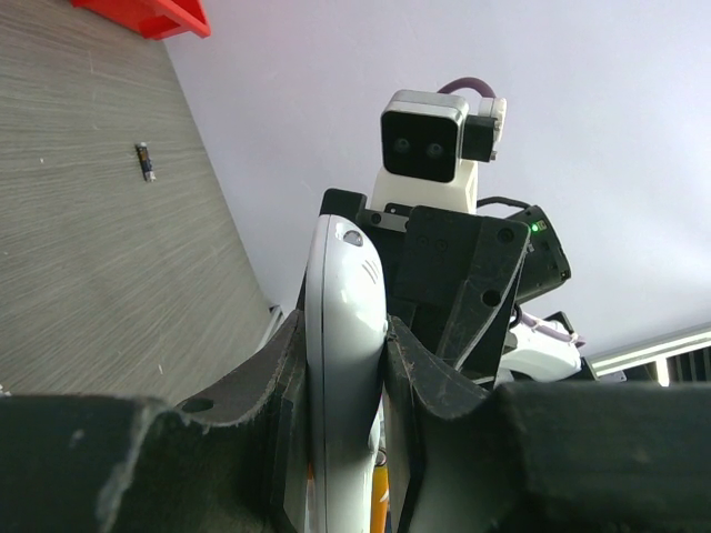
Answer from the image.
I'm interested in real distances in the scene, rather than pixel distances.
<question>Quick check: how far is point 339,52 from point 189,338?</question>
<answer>About 19.2 inches.</answer>
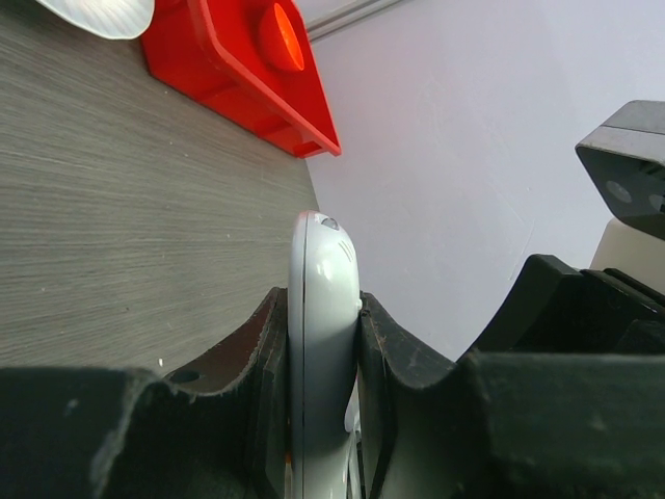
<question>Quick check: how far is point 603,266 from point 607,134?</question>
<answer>About 2.2 inches.</answer>
